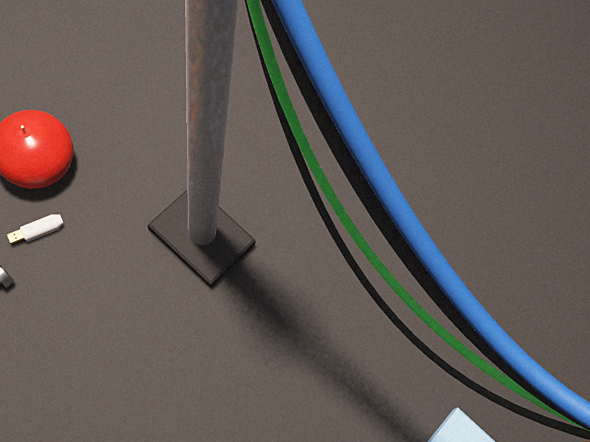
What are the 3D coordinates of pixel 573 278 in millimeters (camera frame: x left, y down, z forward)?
(-259, 53, 680)

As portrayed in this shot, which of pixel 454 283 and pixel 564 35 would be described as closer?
pixel 454 283

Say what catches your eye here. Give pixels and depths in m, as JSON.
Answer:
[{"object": "plug", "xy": [37, 228], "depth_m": 0.616}]

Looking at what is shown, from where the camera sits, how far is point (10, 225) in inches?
24.68

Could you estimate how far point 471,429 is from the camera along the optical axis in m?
0.602

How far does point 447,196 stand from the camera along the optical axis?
27.26 inches

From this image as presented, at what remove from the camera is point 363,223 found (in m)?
0.671

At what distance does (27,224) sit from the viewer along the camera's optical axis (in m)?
0.617

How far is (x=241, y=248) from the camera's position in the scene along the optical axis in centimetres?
63.1

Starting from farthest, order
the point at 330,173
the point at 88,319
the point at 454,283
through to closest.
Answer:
1. the point at 330,173
2. the point at 88,319
3. the point at 454,283

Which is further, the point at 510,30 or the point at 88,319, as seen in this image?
the point at 510,30

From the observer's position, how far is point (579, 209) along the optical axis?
706 millimetres

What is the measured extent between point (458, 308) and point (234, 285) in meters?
0.299

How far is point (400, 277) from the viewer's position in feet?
2.157

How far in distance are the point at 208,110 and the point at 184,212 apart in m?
0.238

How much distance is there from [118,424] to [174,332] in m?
0.085

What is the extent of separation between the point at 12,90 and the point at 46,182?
0.384 feet

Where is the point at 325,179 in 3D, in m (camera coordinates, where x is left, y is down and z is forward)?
(-0.016, -0.022, 0.387)
